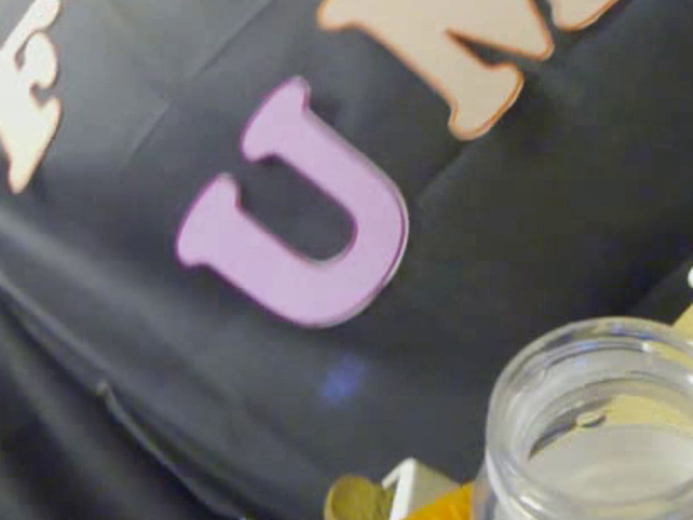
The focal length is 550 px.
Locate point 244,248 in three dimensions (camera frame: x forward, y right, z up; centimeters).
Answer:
(74.9, -14.2, 1.8)

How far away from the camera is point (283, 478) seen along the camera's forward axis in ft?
2.518

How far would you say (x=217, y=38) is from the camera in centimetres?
72.9

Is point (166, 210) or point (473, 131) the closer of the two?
point (473, 131)

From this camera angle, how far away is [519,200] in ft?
2.162

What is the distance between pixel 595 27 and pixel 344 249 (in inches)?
17.94

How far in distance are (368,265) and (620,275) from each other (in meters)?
0.326

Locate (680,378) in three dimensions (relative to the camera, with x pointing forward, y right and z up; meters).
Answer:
(0.087, 0.060, -0.026)

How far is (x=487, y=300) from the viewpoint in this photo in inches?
27.00

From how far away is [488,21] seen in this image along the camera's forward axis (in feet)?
2.096

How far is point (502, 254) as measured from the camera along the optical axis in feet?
2.209

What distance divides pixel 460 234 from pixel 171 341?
0.455 meters

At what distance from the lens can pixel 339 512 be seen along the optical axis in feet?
1.334

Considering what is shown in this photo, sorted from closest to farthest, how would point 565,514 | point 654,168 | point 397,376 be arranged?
point 565,514 < point 654,168 < point 397,376

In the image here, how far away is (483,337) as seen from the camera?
2.275 ft

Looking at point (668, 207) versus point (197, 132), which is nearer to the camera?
point (668, 207)

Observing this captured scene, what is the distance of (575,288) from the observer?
2.157 feet

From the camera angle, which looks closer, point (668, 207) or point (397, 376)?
point (668, 207)

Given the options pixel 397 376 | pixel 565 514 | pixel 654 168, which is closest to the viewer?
pixel 565 514

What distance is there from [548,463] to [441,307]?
60.9 centimetres

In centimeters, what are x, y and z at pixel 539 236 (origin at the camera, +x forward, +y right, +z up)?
(65.9, 23.9, 3.4)

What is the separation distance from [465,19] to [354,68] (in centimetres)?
15.6

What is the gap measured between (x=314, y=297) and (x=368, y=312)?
0.249 ft
